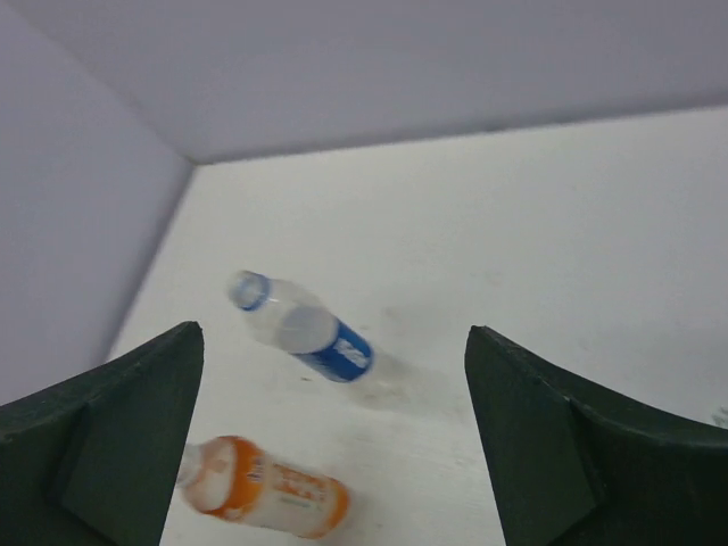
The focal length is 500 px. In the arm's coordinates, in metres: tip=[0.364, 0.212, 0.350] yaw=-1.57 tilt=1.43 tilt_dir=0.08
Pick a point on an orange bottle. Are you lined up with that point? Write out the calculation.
Orange bottle: at (241, 486)
Spot straight below the gripper: (538, 481)
Error right in the picture ≈ -0.187 m
Error up in the picture ≈ -0.010 m
Picture right, in the arm's axes = (cos(yaw), sin(yaw)) = (cos(-1.57), sin(-1.57)) = (0.001, -1.000)
Picture up, in the arm's axes = (-sin(yaw), cos(yaw)) = (1.000, 0.001)
Move = error right × picture right + error up × picture up = -0.187 × (0.001, -1.000) + (-0.010) × (1.000, 0.001) = (-0.010, 0.187) m
Goal = tip + move = (0.364, 0.212) + (-0.010, 0.187) = (0.354, 0.399) m
Length of the move = √((-0.010)² + 0.187²) = 0.187 m
Lined up (within 0.02 m)? 0.187 ≥ 0.02, so no
